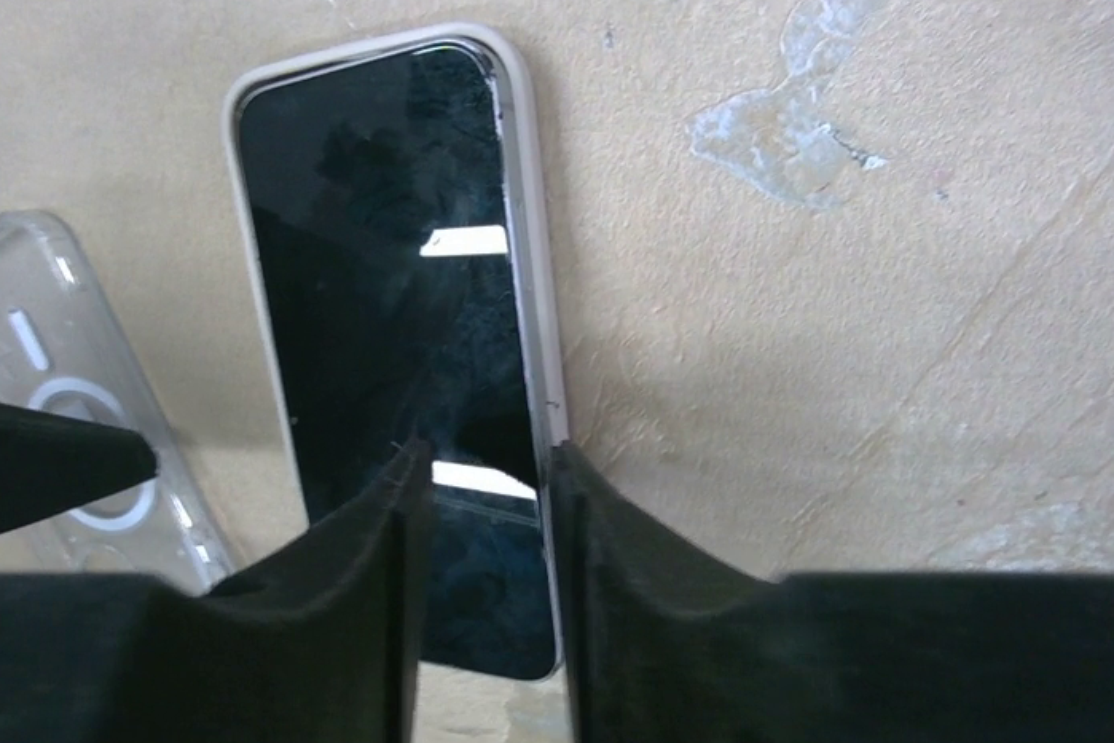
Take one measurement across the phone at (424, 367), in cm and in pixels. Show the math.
True size ~ 15.5 cm
Edge pixels: (364, 42), (481, 672)
Size in the image = sqrt((481 - 364)**2 + (672 - 42)**2) = 641 px
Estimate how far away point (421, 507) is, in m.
0.121
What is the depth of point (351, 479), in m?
0.180
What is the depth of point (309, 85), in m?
0.153
